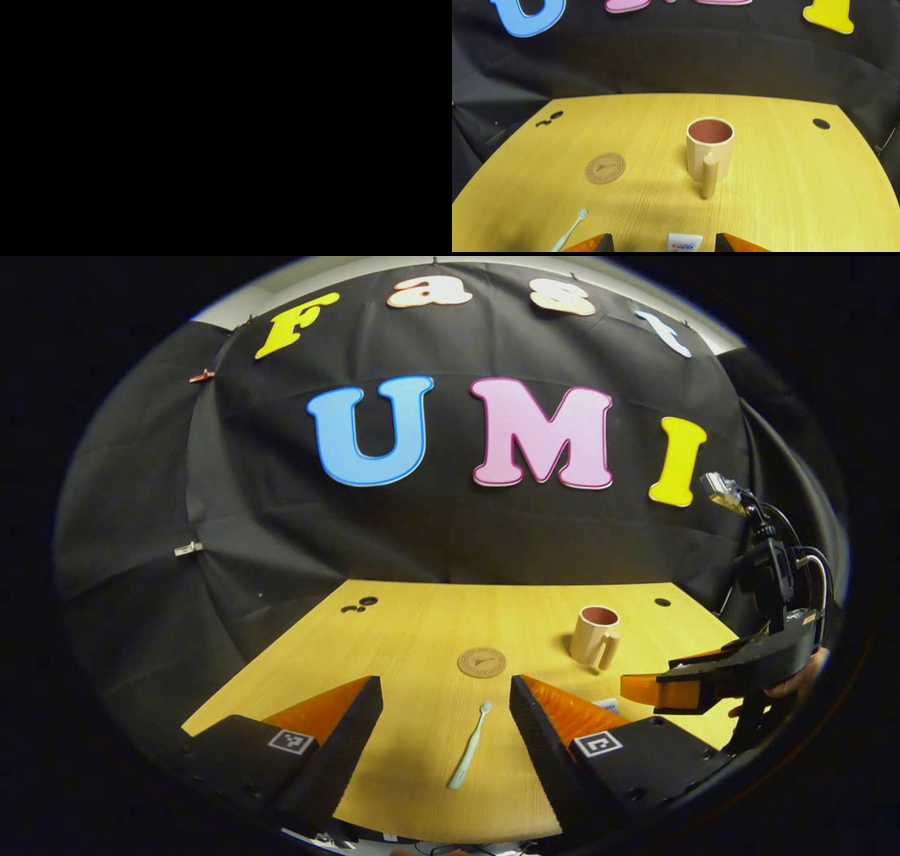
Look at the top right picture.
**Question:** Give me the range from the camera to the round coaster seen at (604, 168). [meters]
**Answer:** 0.395 meters

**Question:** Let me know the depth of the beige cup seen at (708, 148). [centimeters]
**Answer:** 27.6 centimeters

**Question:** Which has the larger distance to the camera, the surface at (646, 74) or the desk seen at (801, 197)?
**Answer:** the surface at (646, 74)

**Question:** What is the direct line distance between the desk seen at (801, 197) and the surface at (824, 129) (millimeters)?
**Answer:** 273 millimeters

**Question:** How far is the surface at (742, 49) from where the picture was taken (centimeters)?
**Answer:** 49.7 centimeters

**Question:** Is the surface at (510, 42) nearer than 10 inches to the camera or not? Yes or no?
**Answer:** no

